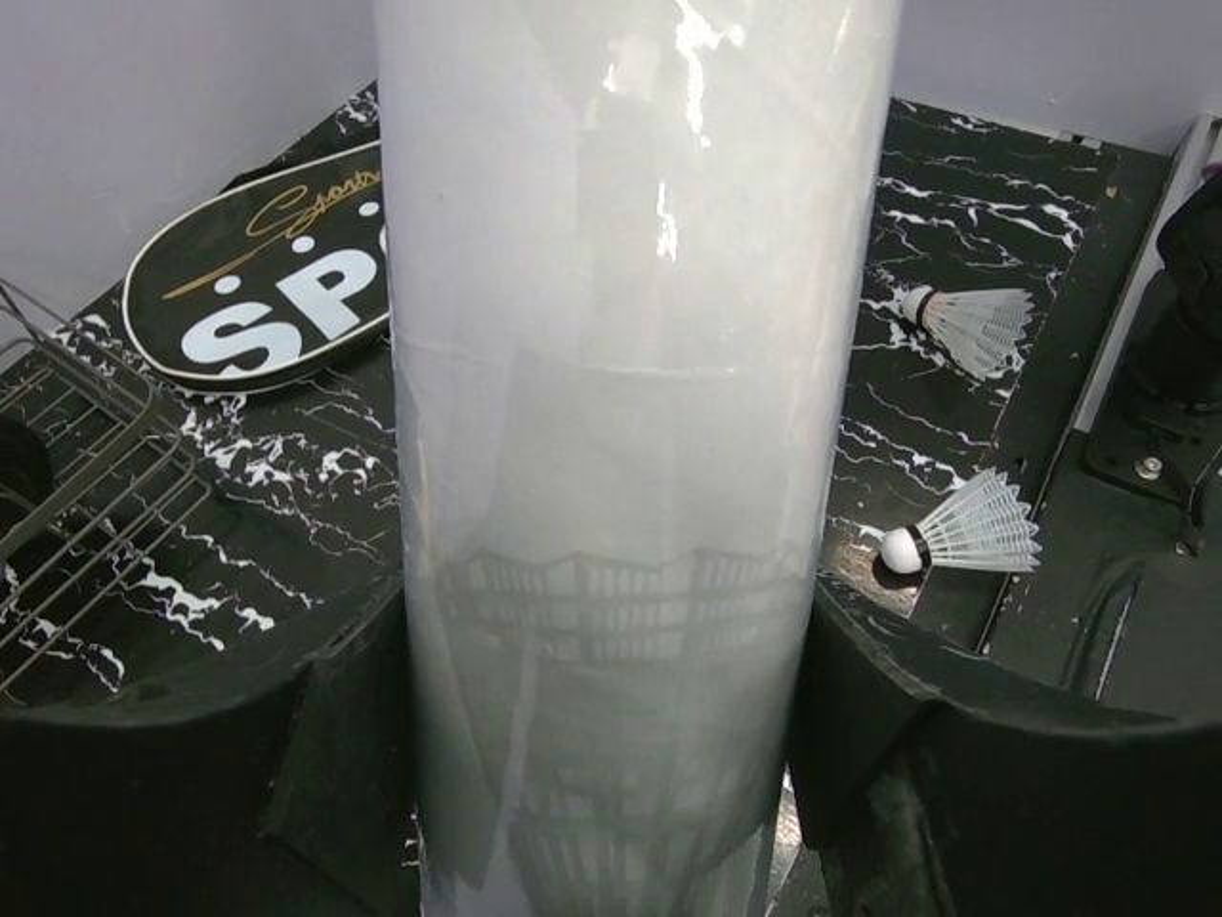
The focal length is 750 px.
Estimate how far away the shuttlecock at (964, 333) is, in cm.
52.0
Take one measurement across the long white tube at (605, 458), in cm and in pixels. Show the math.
Actual span ≈ 5.5 cm
Opposite edges: (401, 458), (831, 458)
Apparent span = 831 − 401 = 430 px
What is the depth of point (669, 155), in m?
0.073
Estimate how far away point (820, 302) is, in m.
0.086
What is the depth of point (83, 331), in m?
0.629
